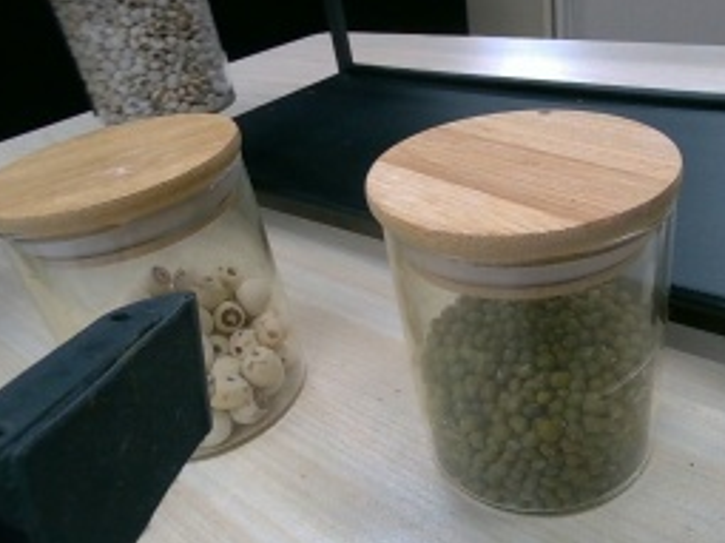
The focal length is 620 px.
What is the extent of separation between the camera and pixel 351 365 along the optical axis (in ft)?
0.689

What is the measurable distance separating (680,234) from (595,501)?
129 mm

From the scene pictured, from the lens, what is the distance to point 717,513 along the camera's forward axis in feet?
0.438

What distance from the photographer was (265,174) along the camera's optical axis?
1.158 ft

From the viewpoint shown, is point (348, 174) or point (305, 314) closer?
point (305, 314)

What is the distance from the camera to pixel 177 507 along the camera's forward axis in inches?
6.90

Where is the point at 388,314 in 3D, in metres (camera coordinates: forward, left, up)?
(0.230, -0.010, -0.016)

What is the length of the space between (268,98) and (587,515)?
0.455 m

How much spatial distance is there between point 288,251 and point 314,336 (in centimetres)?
7.0

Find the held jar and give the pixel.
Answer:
(132, 21)

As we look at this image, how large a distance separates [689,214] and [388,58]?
1.369ft

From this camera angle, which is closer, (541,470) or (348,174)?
(541,470)

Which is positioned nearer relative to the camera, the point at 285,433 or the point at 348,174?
the point at 285,433

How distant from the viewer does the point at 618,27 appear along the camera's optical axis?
1546mm

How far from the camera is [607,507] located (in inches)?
5.62

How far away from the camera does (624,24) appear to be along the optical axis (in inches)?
60.38

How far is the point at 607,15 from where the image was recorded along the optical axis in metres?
1.545

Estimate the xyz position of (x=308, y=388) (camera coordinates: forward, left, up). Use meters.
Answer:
(0.204, 0.017, -0.038)
